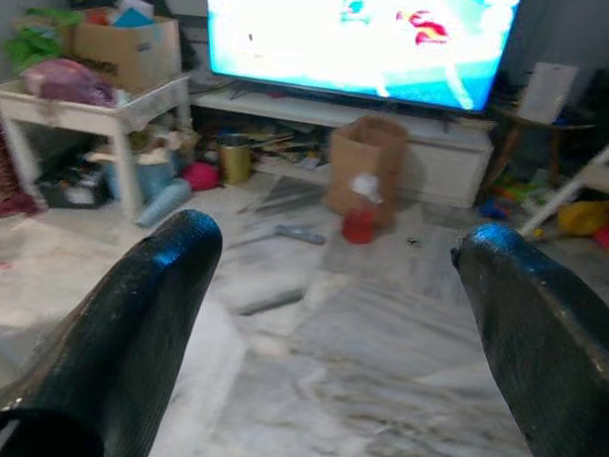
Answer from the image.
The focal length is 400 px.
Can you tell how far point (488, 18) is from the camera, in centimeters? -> I'd say 137.6 cm.
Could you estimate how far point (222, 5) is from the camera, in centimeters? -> Roughly 155.4 cm.
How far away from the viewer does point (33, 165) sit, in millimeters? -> Approximately 1410 mm.
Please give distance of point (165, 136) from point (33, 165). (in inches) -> About 18.8 in apart.
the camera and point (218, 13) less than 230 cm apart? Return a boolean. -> True
